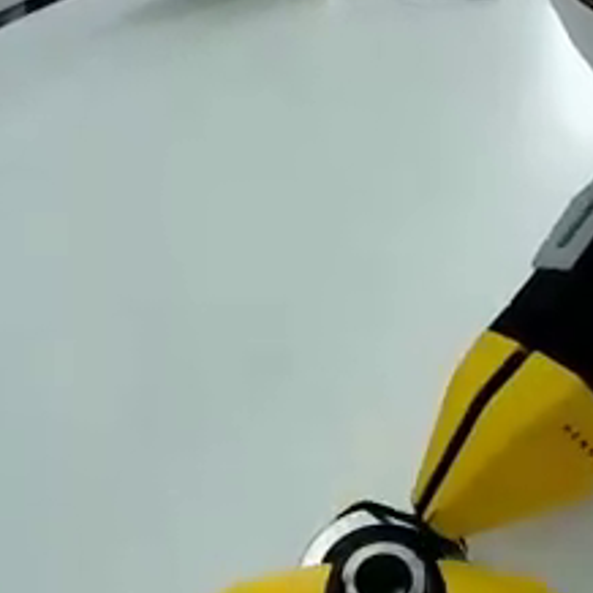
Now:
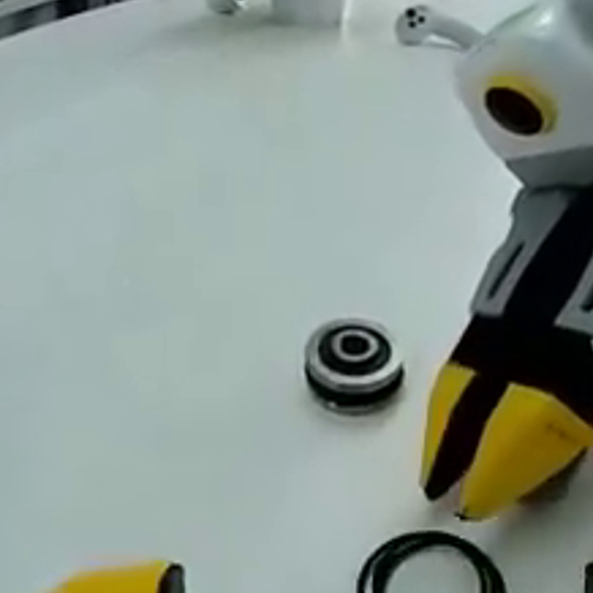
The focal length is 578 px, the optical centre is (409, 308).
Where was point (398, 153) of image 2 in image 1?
[422, 136]
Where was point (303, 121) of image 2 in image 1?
[287, 103]
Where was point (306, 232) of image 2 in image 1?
[304, 285]
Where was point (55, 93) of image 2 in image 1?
out of view
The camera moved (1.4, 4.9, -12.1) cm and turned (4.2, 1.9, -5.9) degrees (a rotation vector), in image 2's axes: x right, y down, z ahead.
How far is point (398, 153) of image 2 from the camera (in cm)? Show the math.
Same point in image 1: (422, 136)
Lens distortion: small
Without the rotation = (422, 136) rotated by (-4.2, -1.9, 5.9) degrees = (418, 182)
Parallax in y = 182 - 153 = 29 px
Pixels from centre = 182 - 308 = -126 px
Depth = (focal length · move down - pixels from centre · move ahead) / parallax = (578 · 4.9 - (-126) · (-12.1)) / 29 = (2832.2 - 1524.6) / 29 = 1307.6 / 29 = 45.1 cm
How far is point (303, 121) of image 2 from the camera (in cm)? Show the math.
Same point in image 1: (287, 103)
Lens distortion: too large to triangulate
Depth ≈ 48.8 cm
